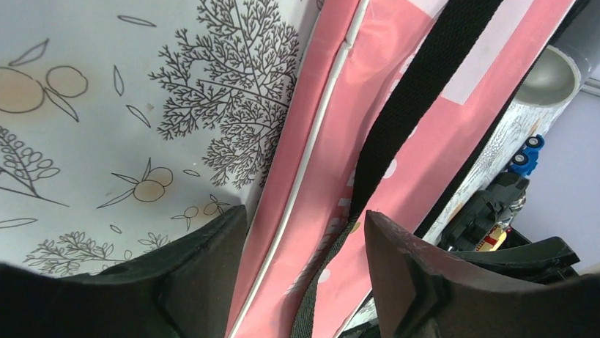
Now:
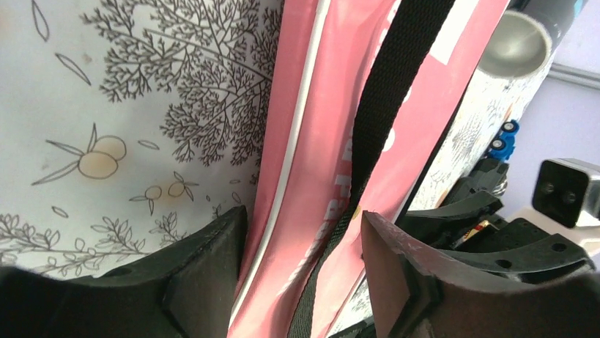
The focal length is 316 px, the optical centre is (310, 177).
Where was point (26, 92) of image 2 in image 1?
[101, 136]
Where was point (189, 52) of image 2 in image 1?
[233, 95]
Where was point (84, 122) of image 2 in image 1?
[142, 157]
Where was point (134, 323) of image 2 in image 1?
on the gripper
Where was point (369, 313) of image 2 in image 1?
[374, 315]
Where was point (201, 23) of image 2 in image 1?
[245, 70]
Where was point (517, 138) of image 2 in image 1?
[541, 154]
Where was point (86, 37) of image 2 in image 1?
[151, 90]
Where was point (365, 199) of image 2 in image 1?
hidden
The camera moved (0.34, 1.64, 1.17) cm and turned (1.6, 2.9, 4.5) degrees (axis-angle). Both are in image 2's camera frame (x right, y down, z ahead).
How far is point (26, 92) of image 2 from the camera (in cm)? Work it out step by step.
Match in image 1: (101, 136)
Lens distortion: small
Without the rotation = (101, 136) rotated by (-1.6, -2.9, -4.5) degrees = (75, 161)
Disparity in y = 161 − 92 = 69 px
Pixels from centre = 161 − 177 = -16 px
Depth = (focal length × move down − pixels from centre × move ahead) / disparity = (316 × 1.64 − (-16) × 1.17) / 69 = (518.24 − (-18.72)) / 69 = 536.96 / 69 = 7.8 cm
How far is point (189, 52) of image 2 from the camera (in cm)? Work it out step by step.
Match in image 1: (233, 95)
Lens distortion: small
Without the rotation = (233, 95) rotated by (-1.6, -2.9, -4.5) degrees = (210, 110)
Disparity in y = 110 − 52 = 58 px
Pixels from centre = 110 − 177 = -67 px
Depth = (focal length × move down − pixels from centre × move ahead) / disparity = (316 × 1.64 − (-67) × 1.17) / 58 = (518.24 − (-78.39)) / 58 = 596.63 / 58 = 10.3 cm
